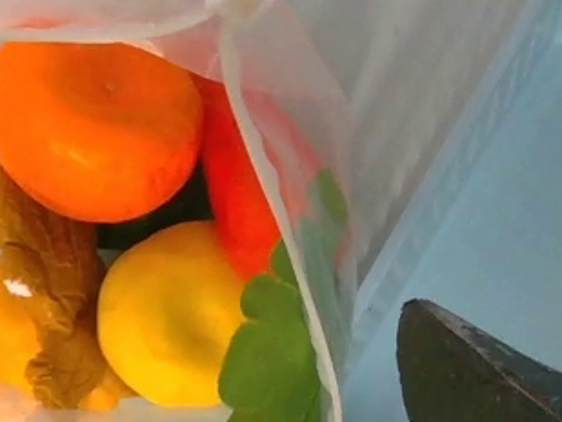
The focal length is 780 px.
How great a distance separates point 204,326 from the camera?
0.281 meters

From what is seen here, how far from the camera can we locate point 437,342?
130 mm

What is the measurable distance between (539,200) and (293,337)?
0.666 feet

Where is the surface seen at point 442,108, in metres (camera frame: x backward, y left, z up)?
(-0.373, -0.073, 0.047)

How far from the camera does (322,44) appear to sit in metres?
0.386

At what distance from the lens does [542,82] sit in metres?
0.365

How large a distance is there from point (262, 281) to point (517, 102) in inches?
8.30

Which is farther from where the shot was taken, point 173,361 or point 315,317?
point 173,361

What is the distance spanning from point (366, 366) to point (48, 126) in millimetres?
182

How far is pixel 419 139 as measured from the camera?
372mm

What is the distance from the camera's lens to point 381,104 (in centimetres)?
37.7

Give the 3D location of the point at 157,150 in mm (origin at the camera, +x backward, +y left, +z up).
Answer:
(-264, 43, 21)

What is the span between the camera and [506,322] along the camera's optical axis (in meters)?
0.352

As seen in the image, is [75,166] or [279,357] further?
[75,166]

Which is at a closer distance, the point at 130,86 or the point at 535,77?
the point at 130,86

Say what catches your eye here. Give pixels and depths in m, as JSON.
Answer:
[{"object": "orange ball", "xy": [93, 130], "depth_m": 0.258}, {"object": "yellow lemon", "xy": [173, 313], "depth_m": 0.281}, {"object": "green leaf", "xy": [282, 377], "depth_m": 0.191}]

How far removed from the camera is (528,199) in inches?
14.12
